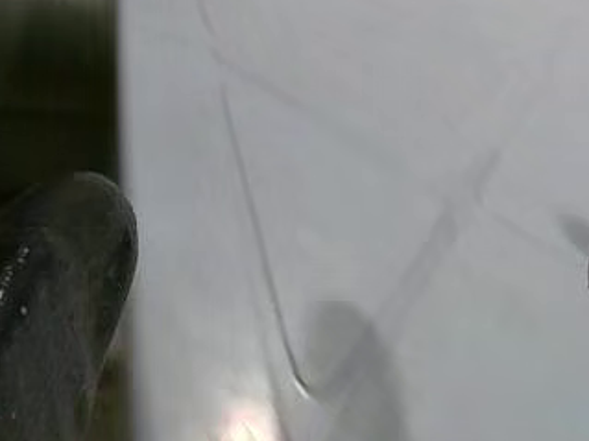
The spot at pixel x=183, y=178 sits 8 inches from the camera.
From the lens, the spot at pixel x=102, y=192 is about 4 inches away.
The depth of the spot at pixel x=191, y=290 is 7 inches.
